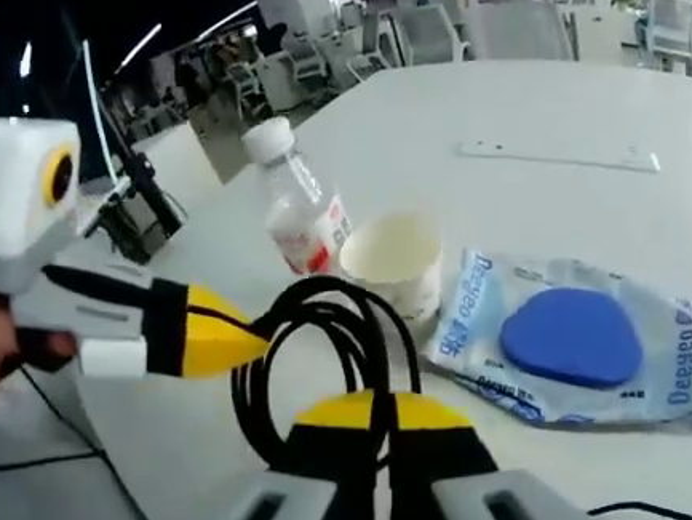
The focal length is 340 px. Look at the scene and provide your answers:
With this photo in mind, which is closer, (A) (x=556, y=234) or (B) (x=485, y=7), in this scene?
(A) (x=556, y=234)

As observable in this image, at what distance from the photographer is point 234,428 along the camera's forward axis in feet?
0.838

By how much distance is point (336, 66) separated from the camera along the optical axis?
3.128 m

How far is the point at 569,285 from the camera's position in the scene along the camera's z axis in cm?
22.2

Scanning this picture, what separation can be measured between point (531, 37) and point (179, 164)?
1957 mm

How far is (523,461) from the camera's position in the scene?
164mm

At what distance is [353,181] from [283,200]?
273 mm

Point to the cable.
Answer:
(318,336)

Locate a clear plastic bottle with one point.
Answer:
(301, 210)

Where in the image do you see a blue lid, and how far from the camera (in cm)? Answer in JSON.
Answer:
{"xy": [576, 336], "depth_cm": 19.4}

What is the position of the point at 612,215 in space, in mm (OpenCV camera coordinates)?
(277, -45, 268)

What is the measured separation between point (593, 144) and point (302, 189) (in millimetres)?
417

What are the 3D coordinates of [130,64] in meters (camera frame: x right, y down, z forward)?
(-3.579, -3.024, 3.893)

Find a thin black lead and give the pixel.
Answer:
[678, 516]

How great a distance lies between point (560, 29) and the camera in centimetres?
91.4

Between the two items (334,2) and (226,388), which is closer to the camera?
(226,388)

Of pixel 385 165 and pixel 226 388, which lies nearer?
pixel 226 388

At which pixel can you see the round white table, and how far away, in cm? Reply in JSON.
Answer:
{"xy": [608, 112], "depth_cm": 40.9}

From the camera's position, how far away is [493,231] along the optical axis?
12.51 inches

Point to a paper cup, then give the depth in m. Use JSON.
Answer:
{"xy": [395, 264], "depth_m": 0.220}

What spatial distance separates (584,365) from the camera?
179mm

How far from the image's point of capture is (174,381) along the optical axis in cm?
31.5

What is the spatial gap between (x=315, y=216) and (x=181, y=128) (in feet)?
6.416
